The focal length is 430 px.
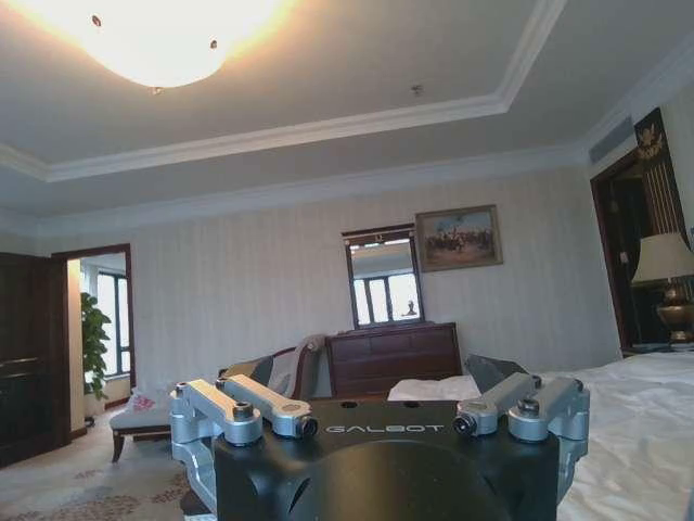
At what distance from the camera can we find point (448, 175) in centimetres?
440.2

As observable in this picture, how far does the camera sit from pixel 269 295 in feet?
14.360

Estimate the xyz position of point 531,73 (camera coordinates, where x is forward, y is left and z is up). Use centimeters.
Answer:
(291.6, -129.4, 133.1)

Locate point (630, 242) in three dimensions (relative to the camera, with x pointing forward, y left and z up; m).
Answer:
(4.098, -2.780, 0.232)

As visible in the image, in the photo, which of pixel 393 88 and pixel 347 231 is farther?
pixel 347 231

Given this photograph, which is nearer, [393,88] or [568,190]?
[393,88]

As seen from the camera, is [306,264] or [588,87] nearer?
[588,87]

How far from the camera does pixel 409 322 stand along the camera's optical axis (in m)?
4.249

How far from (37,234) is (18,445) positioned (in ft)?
6.837

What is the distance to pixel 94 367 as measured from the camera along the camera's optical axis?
507.6 cm

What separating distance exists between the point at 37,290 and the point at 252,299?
2.118 m

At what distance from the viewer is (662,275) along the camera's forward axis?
2778mm

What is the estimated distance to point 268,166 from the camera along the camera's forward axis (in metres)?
3.922

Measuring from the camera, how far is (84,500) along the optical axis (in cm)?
276.7

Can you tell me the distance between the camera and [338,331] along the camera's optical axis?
4.290 metres

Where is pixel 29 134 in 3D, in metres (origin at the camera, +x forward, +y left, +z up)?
(3.091, 2.278, 0.961)

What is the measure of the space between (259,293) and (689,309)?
3.529 meters

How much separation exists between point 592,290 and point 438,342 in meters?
1.682

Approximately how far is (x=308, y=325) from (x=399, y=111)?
2.193m

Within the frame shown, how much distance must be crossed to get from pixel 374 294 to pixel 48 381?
333.6cm

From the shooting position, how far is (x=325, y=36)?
247.6cm
